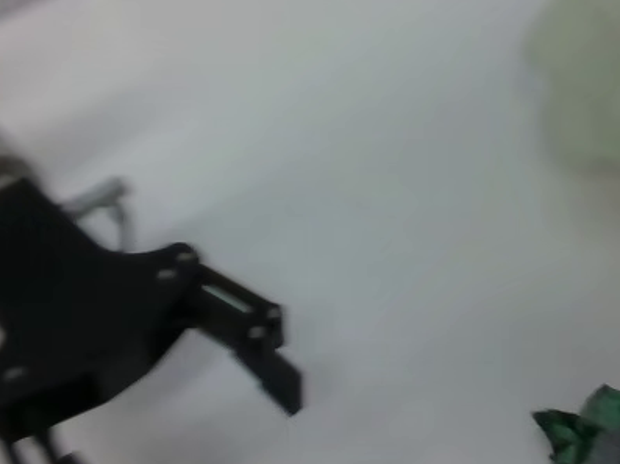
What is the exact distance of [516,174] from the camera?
455 mm

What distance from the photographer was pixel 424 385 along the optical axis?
1.285ft

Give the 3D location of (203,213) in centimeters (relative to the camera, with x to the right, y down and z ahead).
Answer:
(-5.6, -1.0, 51.0)

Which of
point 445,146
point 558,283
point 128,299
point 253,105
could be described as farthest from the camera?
point 253,105

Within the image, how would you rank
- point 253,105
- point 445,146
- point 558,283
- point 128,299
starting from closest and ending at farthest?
1. point 128,299
2. point 558,283
3. point 445,146
4. point 253,105

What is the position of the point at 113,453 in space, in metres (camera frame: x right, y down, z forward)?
(-0.084, 0.095, 0.421)

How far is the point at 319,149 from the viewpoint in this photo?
0.516 metres

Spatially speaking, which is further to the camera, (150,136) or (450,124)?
(150,136)

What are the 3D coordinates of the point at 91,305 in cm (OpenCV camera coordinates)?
(-7.4, 2.5, 32.9)

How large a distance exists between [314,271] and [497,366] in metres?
0.108

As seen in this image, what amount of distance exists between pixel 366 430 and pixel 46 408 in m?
0.132

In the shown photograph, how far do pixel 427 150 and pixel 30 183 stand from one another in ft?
0.666

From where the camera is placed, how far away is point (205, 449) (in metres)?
0.407

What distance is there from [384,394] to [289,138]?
18.6 cm

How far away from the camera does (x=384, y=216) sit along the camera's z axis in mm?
464

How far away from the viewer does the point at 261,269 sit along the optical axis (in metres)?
0.468

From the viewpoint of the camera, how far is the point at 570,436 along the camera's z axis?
1.153 ft

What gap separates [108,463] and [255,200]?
0.154 m

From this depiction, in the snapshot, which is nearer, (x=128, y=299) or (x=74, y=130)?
(x=128, y=299)

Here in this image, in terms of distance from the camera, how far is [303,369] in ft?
1.369

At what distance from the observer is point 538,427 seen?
1.187ft

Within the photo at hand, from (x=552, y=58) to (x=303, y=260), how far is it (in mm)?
158
